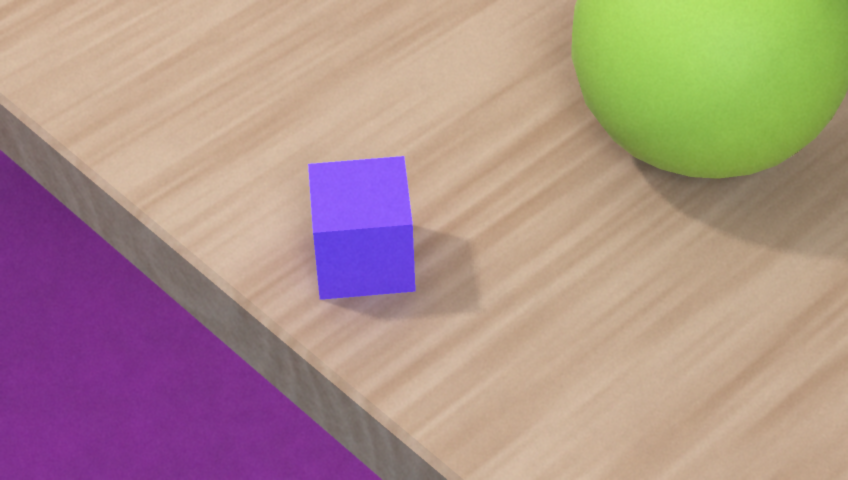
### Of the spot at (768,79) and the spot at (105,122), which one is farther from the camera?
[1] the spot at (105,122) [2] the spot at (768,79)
1

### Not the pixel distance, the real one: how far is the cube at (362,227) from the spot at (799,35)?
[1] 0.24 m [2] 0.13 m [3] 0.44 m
2

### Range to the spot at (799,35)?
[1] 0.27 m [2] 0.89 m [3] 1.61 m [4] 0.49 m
4

